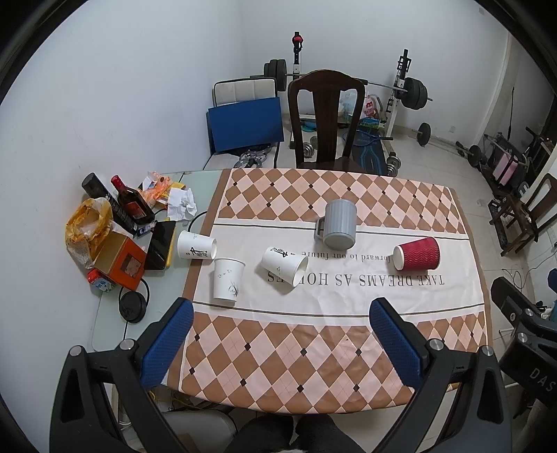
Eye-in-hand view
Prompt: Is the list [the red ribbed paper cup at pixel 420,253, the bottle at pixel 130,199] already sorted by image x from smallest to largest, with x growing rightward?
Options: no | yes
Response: no

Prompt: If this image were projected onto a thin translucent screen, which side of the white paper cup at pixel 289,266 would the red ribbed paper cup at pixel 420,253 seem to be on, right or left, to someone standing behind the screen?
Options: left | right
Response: left

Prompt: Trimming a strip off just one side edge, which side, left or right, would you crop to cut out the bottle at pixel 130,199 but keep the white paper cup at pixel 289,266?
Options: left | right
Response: left

